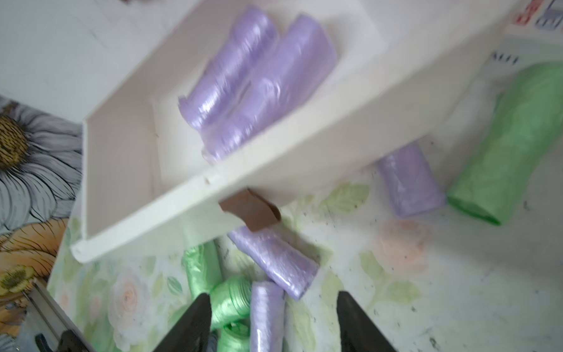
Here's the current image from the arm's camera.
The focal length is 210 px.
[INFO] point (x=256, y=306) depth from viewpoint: 197 mm
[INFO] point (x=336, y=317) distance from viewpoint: 199 mm
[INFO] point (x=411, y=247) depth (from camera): 187 mm
